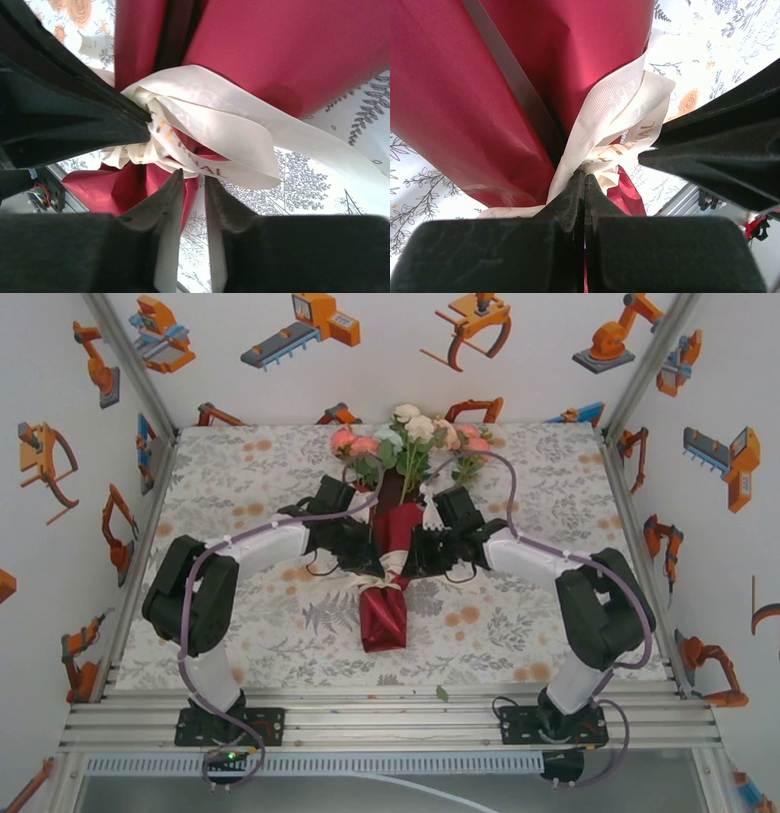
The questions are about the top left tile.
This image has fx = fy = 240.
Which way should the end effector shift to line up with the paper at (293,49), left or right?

right

